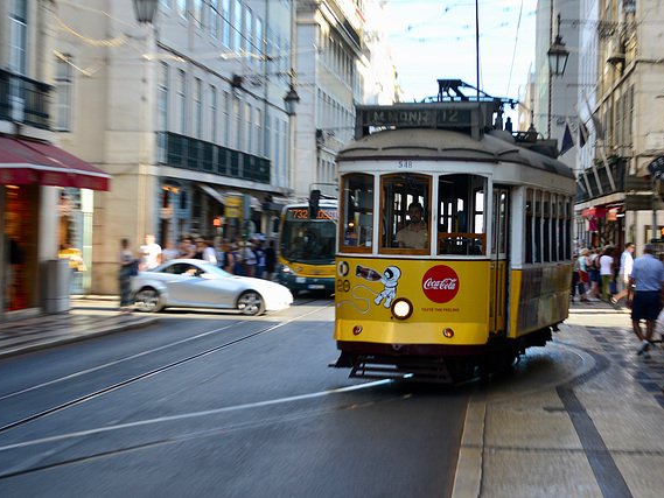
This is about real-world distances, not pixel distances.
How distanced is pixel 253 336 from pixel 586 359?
5969 millimetres

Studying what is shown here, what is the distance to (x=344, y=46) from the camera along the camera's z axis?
63070 mm

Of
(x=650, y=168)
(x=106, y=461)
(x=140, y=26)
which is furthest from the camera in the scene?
(x=140, y=26)

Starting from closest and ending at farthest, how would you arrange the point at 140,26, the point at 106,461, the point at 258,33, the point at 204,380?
the point at 106,461 → the point at 204,380 → the point at 140,26 → the point at 258,33

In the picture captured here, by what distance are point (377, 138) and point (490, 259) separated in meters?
1.93

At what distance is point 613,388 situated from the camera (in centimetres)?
1084

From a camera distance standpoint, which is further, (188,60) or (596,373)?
(188,60)

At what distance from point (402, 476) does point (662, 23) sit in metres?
27.4

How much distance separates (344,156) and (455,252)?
1.68 m

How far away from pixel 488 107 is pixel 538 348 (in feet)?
19.5

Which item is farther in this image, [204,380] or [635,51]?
[635,51]

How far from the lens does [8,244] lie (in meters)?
19.2

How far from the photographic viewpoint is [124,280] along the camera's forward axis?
20483 millimetres

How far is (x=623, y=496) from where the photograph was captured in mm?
5955

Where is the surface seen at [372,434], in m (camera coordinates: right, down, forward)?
(0.36, 1.63, 8.02)

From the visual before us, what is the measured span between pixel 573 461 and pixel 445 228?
146 inches

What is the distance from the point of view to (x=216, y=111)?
3575 centimetres

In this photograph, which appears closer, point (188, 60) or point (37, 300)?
point (37, 300)

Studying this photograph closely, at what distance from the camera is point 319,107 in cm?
5521

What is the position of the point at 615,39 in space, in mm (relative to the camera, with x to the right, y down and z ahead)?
(11215, -8308, 36236)

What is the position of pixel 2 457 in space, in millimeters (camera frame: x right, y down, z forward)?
(-2541, 1613, 7041)

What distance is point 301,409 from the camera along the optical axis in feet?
30.1

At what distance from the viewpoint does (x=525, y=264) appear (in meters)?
11.0
